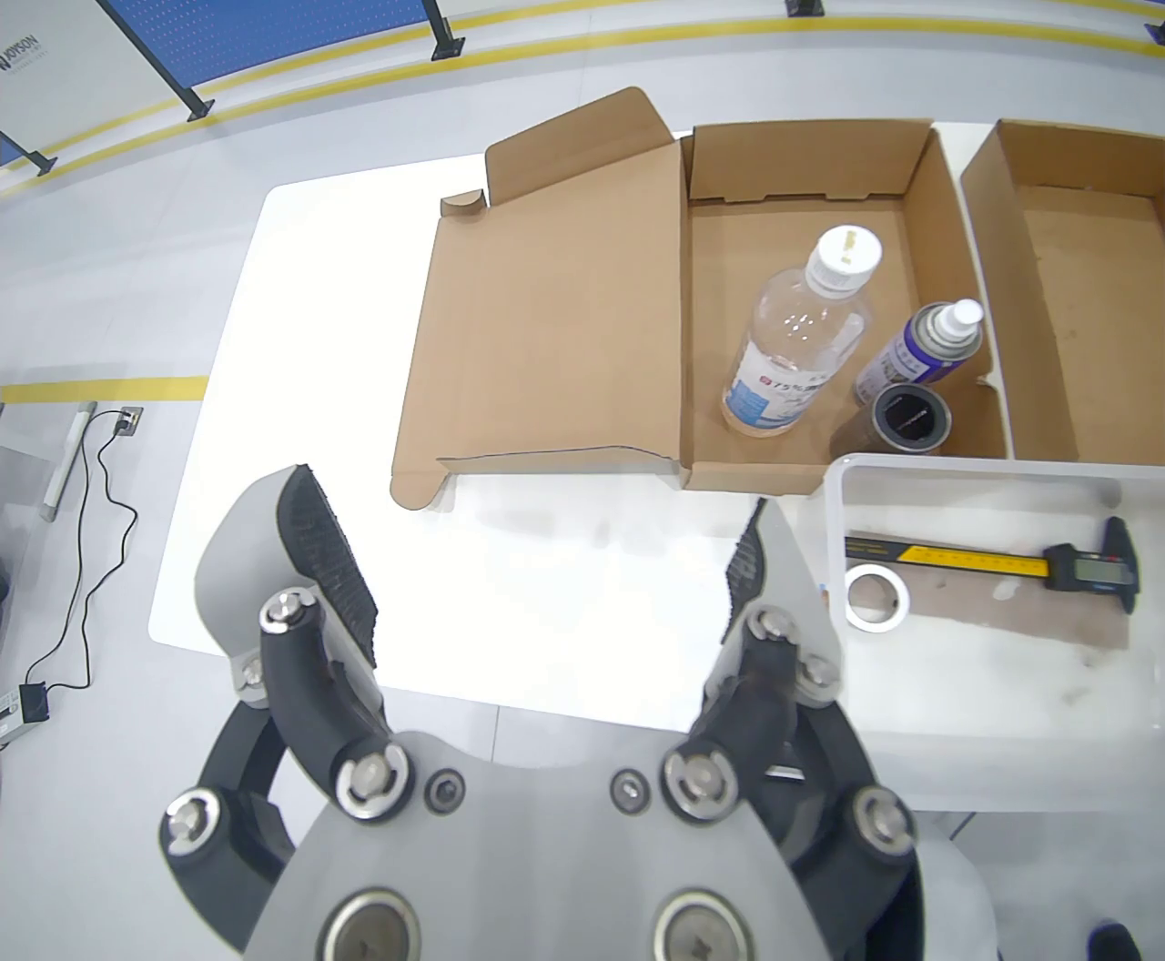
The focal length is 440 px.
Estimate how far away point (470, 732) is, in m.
1.050
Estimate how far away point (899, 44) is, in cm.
134.6
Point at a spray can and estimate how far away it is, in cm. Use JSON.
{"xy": [940, 335], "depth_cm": 26.5}
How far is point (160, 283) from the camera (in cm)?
175.7
